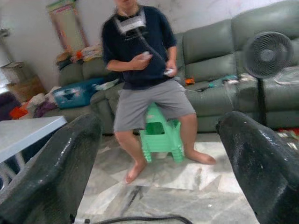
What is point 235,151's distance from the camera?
84 mm

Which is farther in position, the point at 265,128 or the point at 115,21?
the point at 115,21

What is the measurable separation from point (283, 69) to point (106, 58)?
0.98 metres

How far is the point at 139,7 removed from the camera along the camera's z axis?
999 millimetres

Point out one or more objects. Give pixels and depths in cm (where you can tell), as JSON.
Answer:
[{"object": "person", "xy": [141, 56], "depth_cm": 105.2}, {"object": "fan", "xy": [266, 53], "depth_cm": 100.5}, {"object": "green stool", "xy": [161, 135]}]

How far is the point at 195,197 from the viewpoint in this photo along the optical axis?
103.9 cm

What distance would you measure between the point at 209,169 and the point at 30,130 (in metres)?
1.04

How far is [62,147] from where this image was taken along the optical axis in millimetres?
66

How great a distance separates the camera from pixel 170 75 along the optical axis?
46.09 inches

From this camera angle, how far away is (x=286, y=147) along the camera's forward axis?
0.07 metres

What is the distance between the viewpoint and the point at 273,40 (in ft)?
3.18

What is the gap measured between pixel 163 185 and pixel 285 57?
39.42 inches

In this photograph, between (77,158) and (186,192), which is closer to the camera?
(77,158)

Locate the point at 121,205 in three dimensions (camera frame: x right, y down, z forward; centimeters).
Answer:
(-16.3, 57.5, 111.6)

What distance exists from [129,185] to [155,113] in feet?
1.71

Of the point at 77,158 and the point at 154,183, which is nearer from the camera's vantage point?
the point at 77,158

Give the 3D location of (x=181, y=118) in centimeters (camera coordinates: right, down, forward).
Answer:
(20.8, 5.7, 118.4)

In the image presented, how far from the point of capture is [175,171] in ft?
4.19
